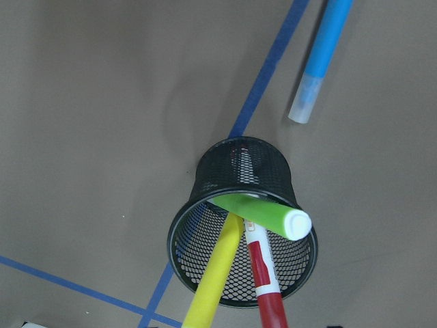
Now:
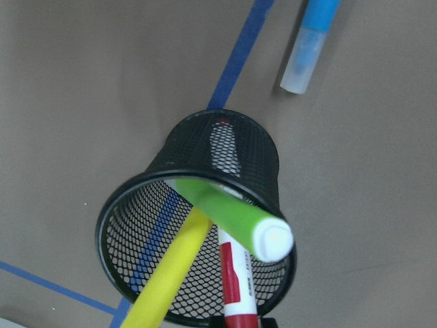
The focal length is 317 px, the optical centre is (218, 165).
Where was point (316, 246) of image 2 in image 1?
[318, 243]
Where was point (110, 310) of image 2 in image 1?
[140, 311]
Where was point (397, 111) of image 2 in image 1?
[378, 133]
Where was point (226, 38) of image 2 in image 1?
[245, 81]
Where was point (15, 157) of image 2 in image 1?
[63, 179]
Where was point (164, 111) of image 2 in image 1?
[195, 138]
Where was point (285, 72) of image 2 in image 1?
[292, 107]
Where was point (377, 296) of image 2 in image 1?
[369, 283]
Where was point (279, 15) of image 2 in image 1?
[287, 64]
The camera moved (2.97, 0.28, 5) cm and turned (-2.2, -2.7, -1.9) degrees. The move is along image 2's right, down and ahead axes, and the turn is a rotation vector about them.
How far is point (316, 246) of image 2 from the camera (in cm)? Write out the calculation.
Same point in image 1: (318, 243)
Lens distortion: small
With the camera's turn undone = (318, 243) rotated by (2.2, 2.7, 1.9) degrees = (331, 235)
Parallax in x = 331 - 316 = 15 px
Pixels from centre = 331 - 218 = 113 px
Depth = (focal length × move right - pixels from centre × move ahead) / parallax = (317 × 2.97 - 113 × 5) / 15 = (941.49 - 565) / 15 = 376.49 / 15 = 25.1 cm
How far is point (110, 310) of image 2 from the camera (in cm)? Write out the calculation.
Same point in image 1: (140, 311)
Lens distortion: small
With the camera's turn undone = (140, 311) rotated by (2.2, 2.7, 1.9) degrees = (152, 293)
Parallax in x = 152 - 110 = 42 px
Pixels from centre = 152 - 218 = -66 px
Depth = (focal length × move right - pixels from centre × move ahead) / parallax = (317 × 2.97 - (-66) × 5) / 42 = (941.49 - (-330)) / 42 = 1271.49 / 42 = 30.3 cm
